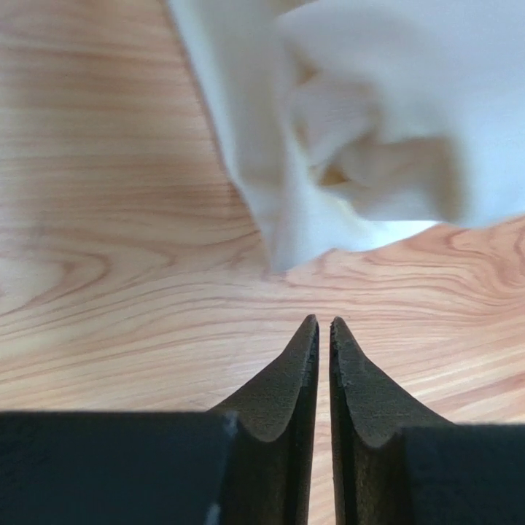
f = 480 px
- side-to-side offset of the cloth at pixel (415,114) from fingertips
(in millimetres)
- 24mm to the right
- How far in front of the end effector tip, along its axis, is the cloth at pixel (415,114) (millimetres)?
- 29mm
